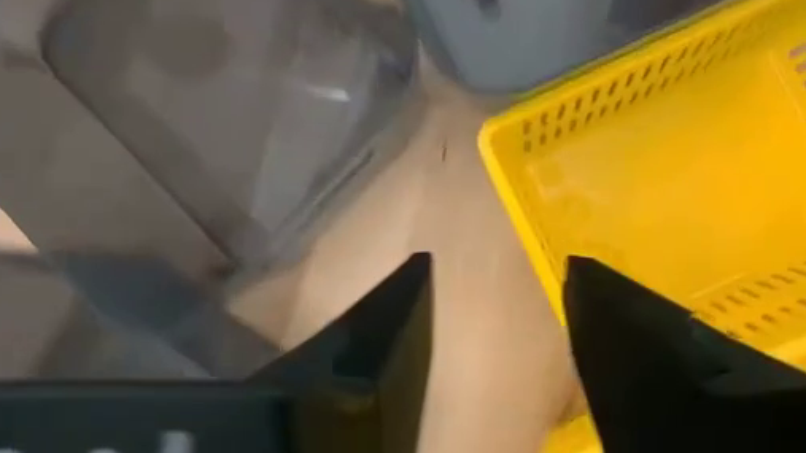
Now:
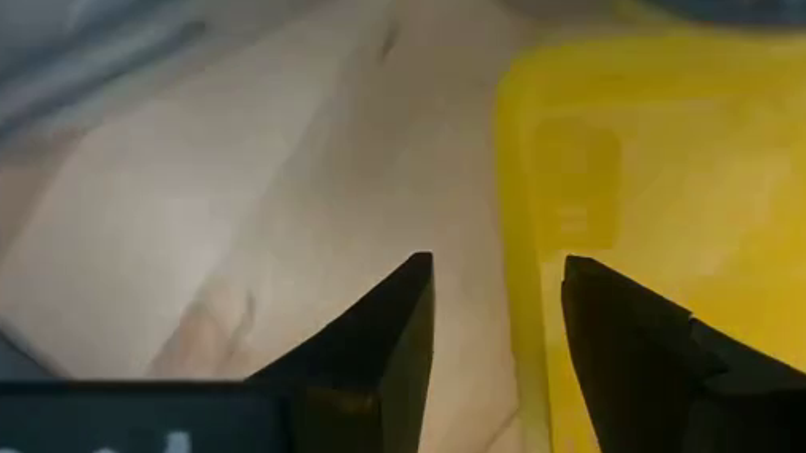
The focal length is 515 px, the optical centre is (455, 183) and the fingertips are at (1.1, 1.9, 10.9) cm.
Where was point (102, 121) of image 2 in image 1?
[324, 232]
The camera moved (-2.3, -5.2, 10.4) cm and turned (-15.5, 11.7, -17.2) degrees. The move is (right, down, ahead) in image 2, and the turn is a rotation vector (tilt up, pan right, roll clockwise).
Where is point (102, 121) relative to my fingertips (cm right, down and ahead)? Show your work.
Match in image 1: (324, 232)
Lens distortion: small
Corrected for the turn = (324, 232) rotated by (15.5, -11.7, 17.2) degrees = (213, 29)
Disparity in x = 213 - 102 = 111 px
Pixels from centre = 213 - 455 = -242 px
Depth = (focal length * move right - pixels from centre * move ahead) / disparity = (515 * (-2.3) - (-242) * 10.4) / 111 = (-1184.5 - (-2516.8)) / 111 = 1332.3 / 111 = 12.0 cm
Right of the camera = (x - centre x) * depth / focal length = (102 - 455) * 12.0 / 515 = -8.2 cm
Down from the camera = (y - centre y) * depth / focal length = (121 - 183) * 12.0 / 515 = -1.4 cm
From the fingertips = (right, down, depth) - fingertips = (-8.2, -1.4, 12.0) - (1.1, 1.9, 10.9) = (-9.3, -3.3, 1.1) cm
Between the fingers? no
